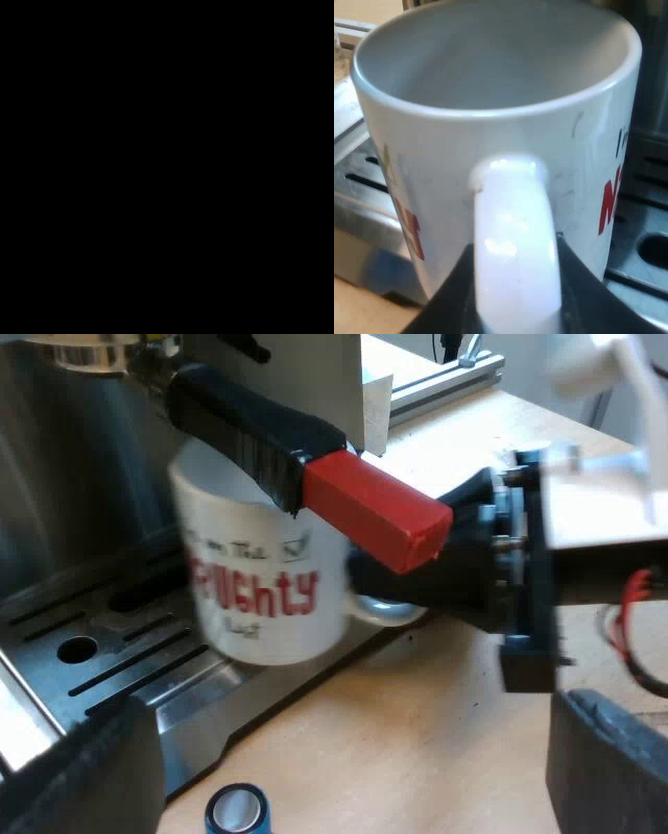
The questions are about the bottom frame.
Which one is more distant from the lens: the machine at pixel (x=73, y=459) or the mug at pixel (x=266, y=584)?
The machine is further away.
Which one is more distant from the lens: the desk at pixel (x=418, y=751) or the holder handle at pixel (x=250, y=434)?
The desk is further away.
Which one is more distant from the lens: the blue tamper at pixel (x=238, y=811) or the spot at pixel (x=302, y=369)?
The spot at pixel (x=302, y=369) is further away.
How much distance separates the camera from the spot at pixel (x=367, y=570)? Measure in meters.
It's 0.294 m away.
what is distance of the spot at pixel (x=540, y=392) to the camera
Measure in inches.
That's 56.9 in.
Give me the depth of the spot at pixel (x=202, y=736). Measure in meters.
Estimated at 0.310 m.
